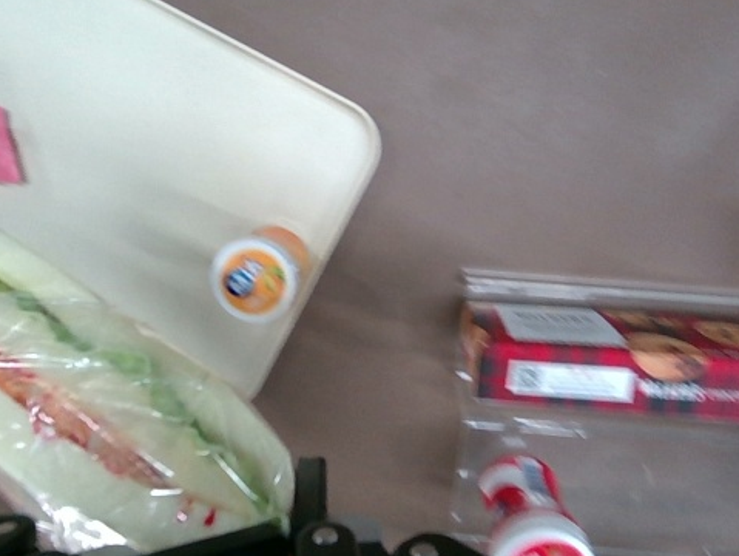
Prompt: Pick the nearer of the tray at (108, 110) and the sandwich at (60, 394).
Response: The sandwich.

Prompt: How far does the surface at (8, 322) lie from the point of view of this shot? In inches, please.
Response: Approx. 6.5 in.

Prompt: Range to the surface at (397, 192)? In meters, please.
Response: Approx. 0.456 m.

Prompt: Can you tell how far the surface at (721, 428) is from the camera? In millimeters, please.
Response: Approx. 478 mm.

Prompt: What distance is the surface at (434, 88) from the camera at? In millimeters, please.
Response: Approx. 439 mm.

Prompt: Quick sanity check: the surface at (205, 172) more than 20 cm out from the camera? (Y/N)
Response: Y.

